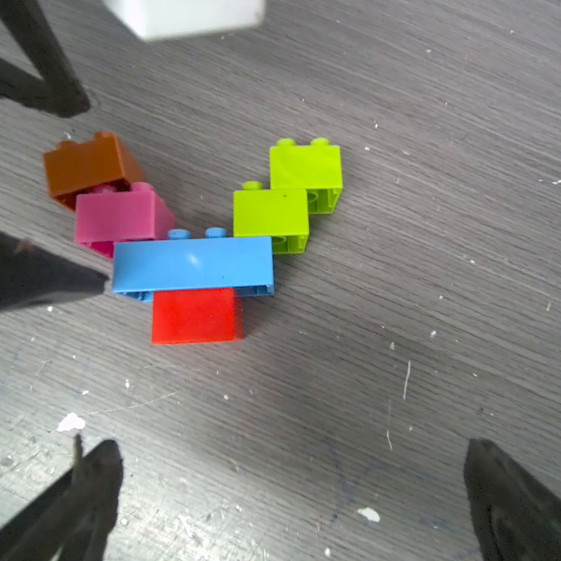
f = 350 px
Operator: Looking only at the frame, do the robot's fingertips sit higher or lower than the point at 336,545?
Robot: Higher
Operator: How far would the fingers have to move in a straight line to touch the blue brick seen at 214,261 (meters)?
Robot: 0.076 meters
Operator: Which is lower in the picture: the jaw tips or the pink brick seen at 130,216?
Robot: The jaw tips
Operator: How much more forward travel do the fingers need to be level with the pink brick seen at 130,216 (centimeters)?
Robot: 7.2 centimeters
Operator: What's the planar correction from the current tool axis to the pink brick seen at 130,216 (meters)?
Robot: Left 0.074 meters and up 0.037 meters
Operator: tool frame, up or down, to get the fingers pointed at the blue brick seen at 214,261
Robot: Up
